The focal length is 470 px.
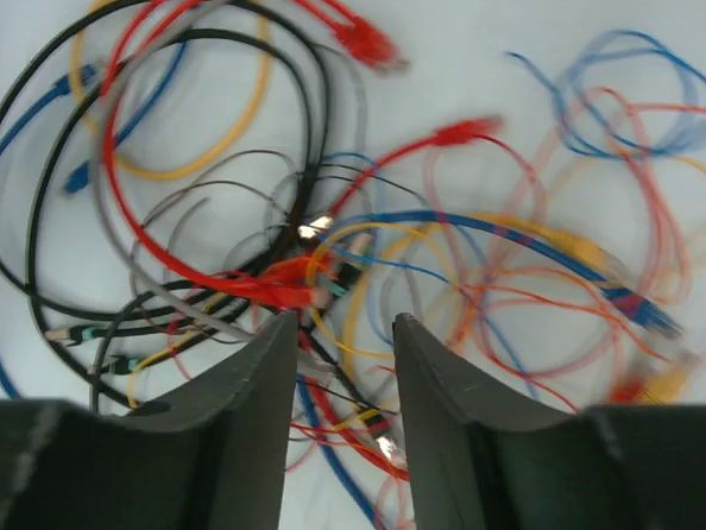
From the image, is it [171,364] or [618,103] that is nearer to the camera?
[618,103]

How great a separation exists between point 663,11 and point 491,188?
0.143m

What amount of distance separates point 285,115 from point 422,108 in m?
0.095

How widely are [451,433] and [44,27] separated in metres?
0.460

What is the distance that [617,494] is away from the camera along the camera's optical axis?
1.26 inches

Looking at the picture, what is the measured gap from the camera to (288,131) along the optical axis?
1.066 ft

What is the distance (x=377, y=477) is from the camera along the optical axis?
0.986 feet

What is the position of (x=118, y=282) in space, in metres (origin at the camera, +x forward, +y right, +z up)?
(0.347, -0.177, -0.013)

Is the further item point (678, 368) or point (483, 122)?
point (483, 122)

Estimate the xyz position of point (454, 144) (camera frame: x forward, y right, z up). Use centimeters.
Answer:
(29.5, 6.4, 7.6)

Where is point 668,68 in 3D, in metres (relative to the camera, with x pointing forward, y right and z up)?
(0.276, 0.187, 0.117)

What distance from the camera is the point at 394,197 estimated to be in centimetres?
30.6

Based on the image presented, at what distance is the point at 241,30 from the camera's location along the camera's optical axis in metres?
0.334

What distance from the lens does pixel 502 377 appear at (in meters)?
0.288

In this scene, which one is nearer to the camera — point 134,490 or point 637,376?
point 134,490

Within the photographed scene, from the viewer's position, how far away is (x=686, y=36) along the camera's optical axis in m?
0.275

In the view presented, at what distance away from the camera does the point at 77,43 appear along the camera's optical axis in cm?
35.4

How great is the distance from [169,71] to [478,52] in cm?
21.2

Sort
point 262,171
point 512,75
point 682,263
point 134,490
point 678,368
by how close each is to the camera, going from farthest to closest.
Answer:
point 262,171 > point 512,75 > point 682,263 > point 678,368 > point 134,490

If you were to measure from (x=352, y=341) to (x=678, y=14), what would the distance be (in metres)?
0.278

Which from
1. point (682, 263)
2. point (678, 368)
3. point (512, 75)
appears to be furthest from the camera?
point (512, 75)

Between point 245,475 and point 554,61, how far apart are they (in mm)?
304

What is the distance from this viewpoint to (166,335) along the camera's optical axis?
1.080 ft
